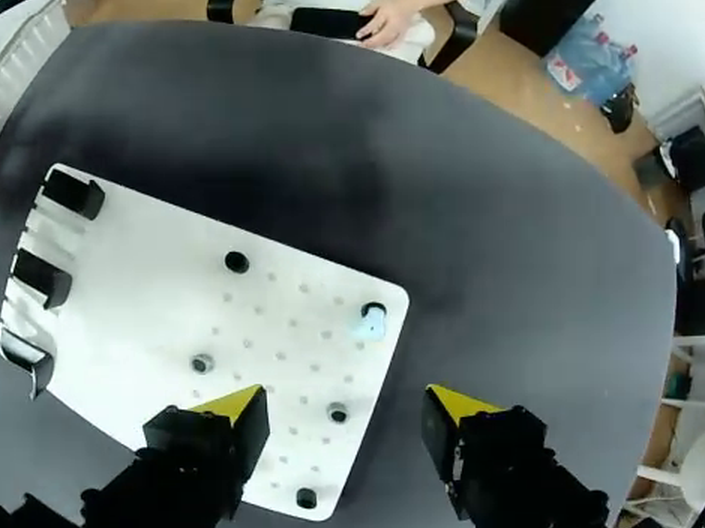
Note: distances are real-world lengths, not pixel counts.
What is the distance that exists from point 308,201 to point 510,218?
0.481 ft

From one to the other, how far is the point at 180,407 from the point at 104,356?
2.46 inches

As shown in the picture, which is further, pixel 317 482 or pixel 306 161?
pixel 306 161

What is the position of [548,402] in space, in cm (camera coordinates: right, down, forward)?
(15.1, 10.6, 19.4)

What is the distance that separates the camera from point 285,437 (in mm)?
159

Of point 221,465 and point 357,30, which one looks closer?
point 221,465

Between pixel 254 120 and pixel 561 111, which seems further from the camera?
pixel 561 111

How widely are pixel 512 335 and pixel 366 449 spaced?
0.124 meters

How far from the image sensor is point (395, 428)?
17.5cm

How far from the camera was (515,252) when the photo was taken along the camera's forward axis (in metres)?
0.210

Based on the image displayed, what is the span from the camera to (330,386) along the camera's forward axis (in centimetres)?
16.9

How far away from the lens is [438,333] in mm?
190

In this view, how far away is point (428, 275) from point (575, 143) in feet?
5.411

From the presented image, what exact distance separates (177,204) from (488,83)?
1.517m

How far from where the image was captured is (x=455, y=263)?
20.1 cm

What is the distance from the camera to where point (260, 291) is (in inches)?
6.79

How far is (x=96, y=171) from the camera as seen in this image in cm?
17.5

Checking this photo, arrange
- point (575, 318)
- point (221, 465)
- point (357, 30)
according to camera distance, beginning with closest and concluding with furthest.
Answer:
point (221, 465), point (575, 318), point (357, 30)

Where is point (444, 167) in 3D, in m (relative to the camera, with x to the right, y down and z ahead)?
(0.066, -0.070, 0.214)

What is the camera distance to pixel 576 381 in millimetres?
201

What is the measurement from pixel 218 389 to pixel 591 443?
12.36 inches

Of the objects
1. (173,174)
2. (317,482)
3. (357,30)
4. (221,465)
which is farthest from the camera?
(357,30)

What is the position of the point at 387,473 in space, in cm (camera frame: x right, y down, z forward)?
(2.2, 13.2, 16.9)
